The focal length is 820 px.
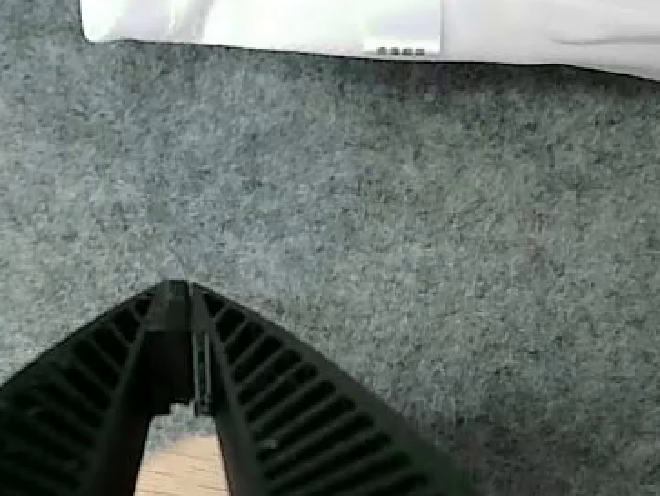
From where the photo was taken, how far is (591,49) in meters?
0.17

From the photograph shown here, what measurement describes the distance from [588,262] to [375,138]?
0.182 ft

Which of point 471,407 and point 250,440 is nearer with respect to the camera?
point 250,440

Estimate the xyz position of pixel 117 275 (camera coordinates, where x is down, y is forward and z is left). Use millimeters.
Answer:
(6, 182, 47)

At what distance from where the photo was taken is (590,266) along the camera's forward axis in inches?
7.63

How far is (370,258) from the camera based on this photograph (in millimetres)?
188

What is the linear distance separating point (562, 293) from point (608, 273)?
1.1cm

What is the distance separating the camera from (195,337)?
0.394 ft

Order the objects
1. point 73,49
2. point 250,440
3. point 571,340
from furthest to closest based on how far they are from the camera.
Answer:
point 571,340 > point 73,49 > point 250,440

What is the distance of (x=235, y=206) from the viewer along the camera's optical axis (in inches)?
7.07

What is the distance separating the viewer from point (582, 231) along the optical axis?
191mm

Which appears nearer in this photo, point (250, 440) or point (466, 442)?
point (250, 440)

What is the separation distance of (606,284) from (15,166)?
0.13 meters

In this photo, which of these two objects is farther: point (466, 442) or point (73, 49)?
point (466, 442)

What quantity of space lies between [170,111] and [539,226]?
84mm

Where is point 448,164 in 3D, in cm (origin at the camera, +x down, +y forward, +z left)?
(-1.8, 18.2, -2.5)

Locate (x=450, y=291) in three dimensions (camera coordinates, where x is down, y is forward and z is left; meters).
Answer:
(0.010, 0.193, -0.027)

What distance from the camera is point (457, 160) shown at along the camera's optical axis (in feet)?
0.60

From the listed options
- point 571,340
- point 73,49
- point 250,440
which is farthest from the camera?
point 571,340

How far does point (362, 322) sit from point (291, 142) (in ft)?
0.15

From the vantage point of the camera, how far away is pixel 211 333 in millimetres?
118

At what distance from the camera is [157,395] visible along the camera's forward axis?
120 millimetres

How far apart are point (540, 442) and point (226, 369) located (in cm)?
12.1
